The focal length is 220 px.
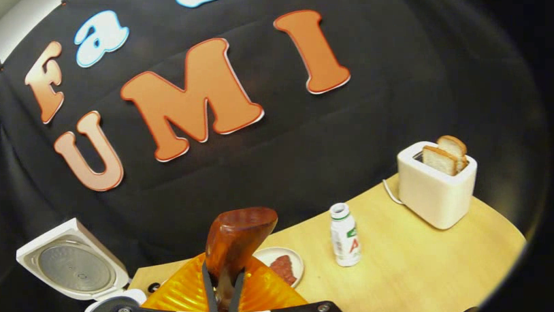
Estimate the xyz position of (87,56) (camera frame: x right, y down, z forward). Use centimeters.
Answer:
(-60.1, -39.7, 44.6)

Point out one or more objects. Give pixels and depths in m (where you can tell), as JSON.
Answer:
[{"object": "wooden spoon", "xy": [237, 238], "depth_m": 0.093}, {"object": "white bottle", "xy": [345, 234], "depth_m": 0.392}, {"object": "toaster", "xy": [435, 186]}, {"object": "plate", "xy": [297, 264], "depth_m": 0.492}, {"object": "table", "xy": [416, 274]}]

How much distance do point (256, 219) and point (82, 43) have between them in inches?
33.69

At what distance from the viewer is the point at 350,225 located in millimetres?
386

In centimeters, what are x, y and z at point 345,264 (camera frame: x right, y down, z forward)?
(17.4, 27.4, 42.9)

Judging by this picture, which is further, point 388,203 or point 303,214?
point 303,214

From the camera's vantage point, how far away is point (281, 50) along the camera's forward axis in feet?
1.92

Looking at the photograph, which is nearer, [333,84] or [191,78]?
[191,78]

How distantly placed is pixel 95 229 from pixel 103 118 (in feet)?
2.09

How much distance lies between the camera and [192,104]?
0.58 metres

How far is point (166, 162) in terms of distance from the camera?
627 millimetres

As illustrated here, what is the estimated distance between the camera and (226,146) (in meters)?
0.64

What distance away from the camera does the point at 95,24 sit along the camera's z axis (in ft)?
1.35

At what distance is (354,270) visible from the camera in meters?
0.41

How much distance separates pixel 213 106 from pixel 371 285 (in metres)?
0.66

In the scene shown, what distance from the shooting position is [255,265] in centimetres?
11.7

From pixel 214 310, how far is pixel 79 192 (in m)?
0.93

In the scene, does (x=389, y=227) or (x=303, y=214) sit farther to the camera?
(x=303, y=214)
